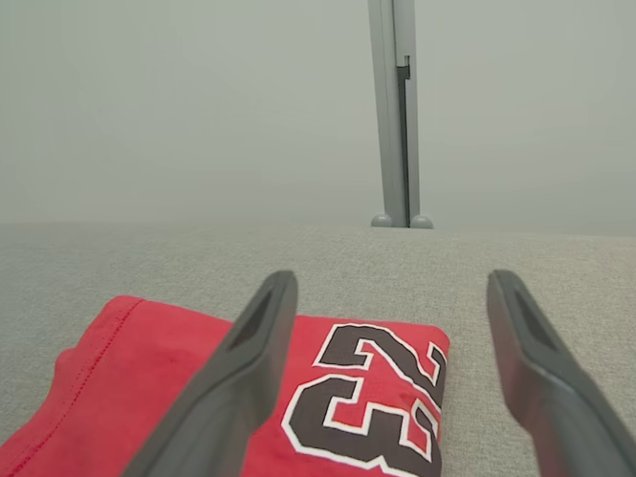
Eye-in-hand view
If I drew a straight line from point (207, 0) to the red jersey near (86, 412), how long would it be? -> Roughly 70 cm in a straight line.
Find the depth of the red jersey near (86, 412). -> Its depth is about 24 cm.
Is point (566, 411) or point (591, 205) the nearer one? -> Point (566, 411) is nearer the lens.
